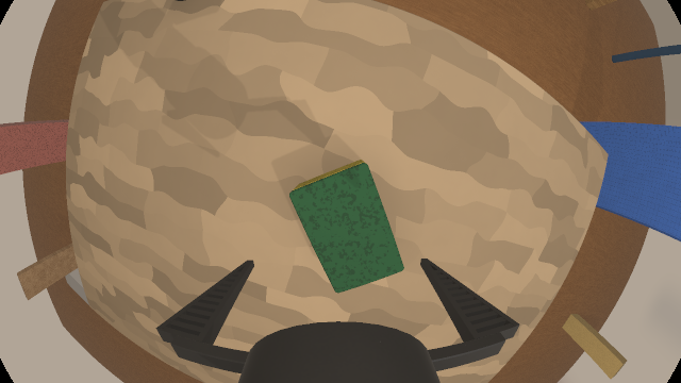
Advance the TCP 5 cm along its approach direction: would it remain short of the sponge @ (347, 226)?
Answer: yes
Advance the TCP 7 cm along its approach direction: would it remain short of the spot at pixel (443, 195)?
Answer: yes
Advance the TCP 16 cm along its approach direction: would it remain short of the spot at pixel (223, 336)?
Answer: no
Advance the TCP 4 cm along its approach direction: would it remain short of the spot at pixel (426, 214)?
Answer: yes
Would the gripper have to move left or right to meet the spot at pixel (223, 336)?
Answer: left
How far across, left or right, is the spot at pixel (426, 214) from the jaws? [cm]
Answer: right 9.4 cm
